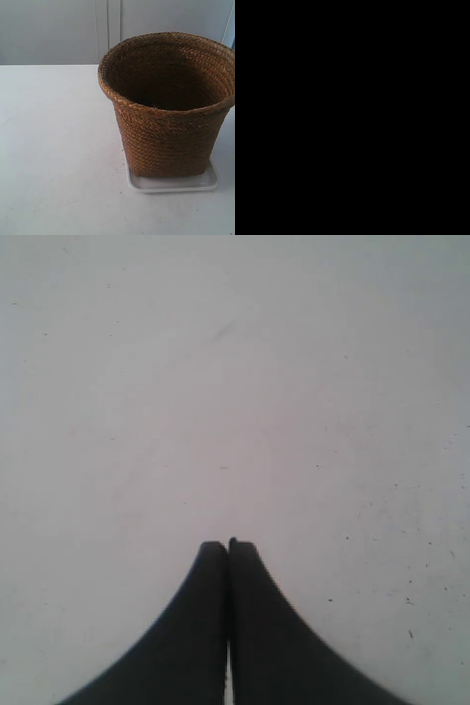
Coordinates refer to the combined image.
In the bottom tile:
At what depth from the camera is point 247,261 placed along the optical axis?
52.3 cm

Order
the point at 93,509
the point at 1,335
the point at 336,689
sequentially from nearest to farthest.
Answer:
1. the point at 336,689
2. the point at 93,509
3. the point at 1,335

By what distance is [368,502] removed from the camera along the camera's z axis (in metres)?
0.299

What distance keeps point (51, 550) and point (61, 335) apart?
218mm

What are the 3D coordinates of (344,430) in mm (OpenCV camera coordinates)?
(77, -28, 343)

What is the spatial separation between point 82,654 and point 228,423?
17.7cm

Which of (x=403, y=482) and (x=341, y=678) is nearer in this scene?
(x=341, y=678)

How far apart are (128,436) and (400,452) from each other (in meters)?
0.184

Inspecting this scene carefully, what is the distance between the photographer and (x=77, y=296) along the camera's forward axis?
0.449m

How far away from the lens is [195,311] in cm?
44.4

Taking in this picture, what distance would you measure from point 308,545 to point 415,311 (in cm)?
30.3

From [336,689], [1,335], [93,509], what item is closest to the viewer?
[336,689]

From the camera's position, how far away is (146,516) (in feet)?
0.915

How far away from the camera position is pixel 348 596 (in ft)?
0.836

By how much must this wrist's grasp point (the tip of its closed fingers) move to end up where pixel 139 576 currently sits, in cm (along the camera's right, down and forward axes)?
(-4.8, 2.9, 13.2)

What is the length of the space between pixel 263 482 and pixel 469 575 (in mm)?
123

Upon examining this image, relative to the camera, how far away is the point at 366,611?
0.820ft

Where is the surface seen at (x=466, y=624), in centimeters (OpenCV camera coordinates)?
(11.5, 7.6, 25.0)

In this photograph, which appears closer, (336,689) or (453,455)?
(336,689)

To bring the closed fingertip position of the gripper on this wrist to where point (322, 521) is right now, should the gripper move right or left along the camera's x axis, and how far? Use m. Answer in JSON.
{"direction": "right", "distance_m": 0.053}

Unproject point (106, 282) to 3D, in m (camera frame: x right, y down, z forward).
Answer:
(-0.128, -0.187, 0.472)

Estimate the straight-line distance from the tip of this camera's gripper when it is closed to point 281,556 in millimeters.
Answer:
150

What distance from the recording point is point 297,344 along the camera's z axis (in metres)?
0.416

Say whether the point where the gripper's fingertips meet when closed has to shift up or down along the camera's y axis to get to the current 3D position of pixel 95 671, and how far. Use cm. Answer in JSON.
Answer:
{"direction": "down", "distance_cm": 6.4}

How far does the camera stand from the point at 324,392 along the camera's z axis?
1.220ft

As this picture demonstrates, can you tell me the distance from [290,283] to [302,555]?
32.9 centimetres

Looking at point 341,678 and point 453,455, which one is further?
point 453,455
